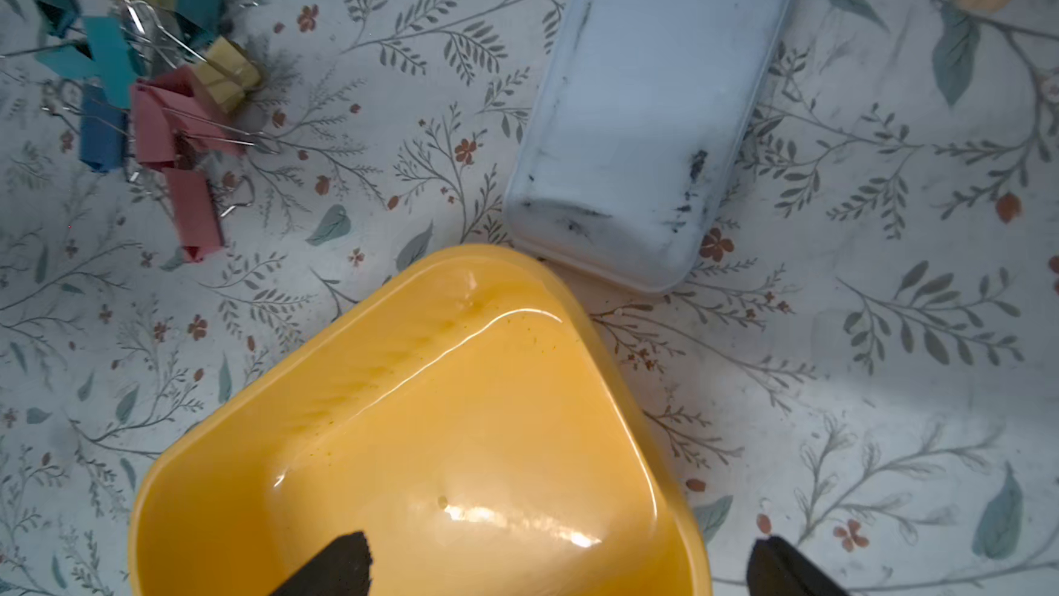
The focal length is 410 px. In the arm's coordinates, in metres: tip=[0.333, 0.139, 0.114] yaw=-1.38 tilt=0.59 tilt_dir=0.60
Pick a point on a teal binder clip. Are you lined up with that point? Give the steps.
Teal binder clip: pixel (199, 8)
Spot straight below the gripper: (620, 457)
Offset right in the image ≈ -0.267 m
Offset up in the image ≈ 0.249 m
Image right, in the arm's axes = (cos(yaw), sin(yaw)) = (cos(-1.38), sin(-1.38)) = (0.190, -0.982)
Image up, in the arm's axes = (-sin(yaw), cos(yaw)) = (0.982, 0.190)
Move = offset right * image right + offset up * image up = -0.267 * (0.190, -0.982) + 0.249 * (0.982, 0.190) = (0.194, 0.310) m
Target = tip + move = (0.333, 0.139) + (0.194, 0.310) = (0.527, 0.449) m
Distance to move = sqrt(0.194^2 + 0.310^2) = 0.366 m
Lined up (within 0.02 m)? 0.366 >= 0.02, so no
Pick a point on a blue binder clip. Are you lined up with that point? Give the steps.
Blue binder clip: pixel (103, 119)
Spot straight below the gripper: (620, 457)
Offset right in the image ≈ -0.370 m
Offset up in the image ≈ 0.199 m
Image right, in the arm's axes = (cos(yaw), sin(yaw)) = (cos(-1.38), sin(-1.38)) = (0.190, -0.982)
Image up, in the arm's axes = (-sin(yaw), cos(yaw)) = (0.982, 0.190)
Move = offset right * image right + offset up * image up = -0.370 * (0.190, -0.982) + 0.199 * (0.982, 0.190) = (0.125, 0.401) m
Target = tip + move = (0.333, 0.139) + (0.125, 0.401) = (0.458, 0.540) m
Distance to move = sqrt(0.125^2 + 0.401^2) = 0.420 m
Lined up (within 0.02 m)? 0.420 >= 0.02, so no
